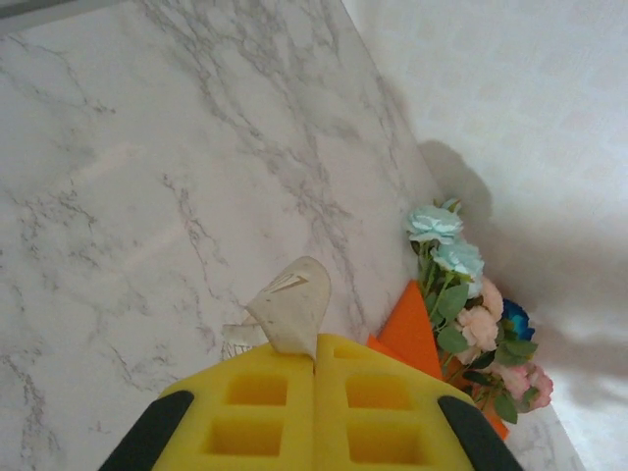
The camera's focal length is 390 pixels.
need distance the surface at <62, 390> to the surface at <607, 193>
A rough figure will do. Reply in plain English. From the surface at <62, 390> to the surface at <607, 193> it is 55 centimetres.
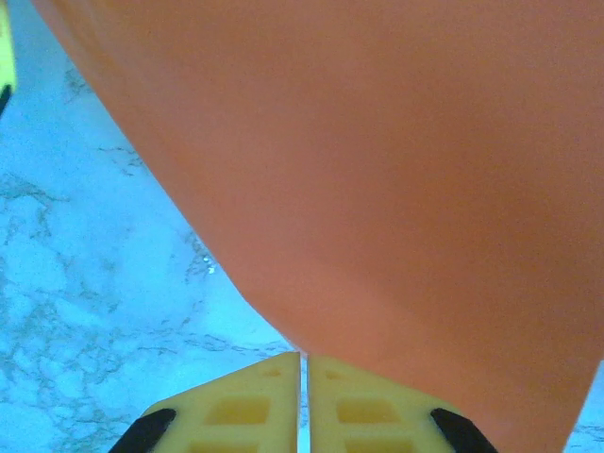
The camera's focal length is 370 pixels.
need distance the surface at <467, 238> to the surface at <372, 310>
A rough figure will do. Reply in plain English. From the surface at <467, 238> to the surface at <372, 310> it is 5 centimetres.
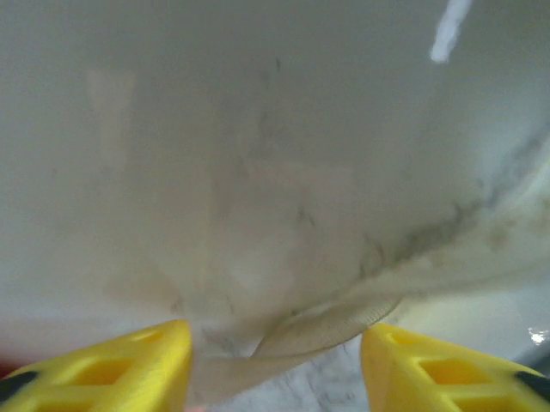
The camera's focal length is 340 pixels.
need distance the surface at <406, 269> to the surface at <198, 225>
A rough figure will do. Reply in plain English. From the surface at <406, 269> to the surface at <198, 225> it is 5 centimetres.
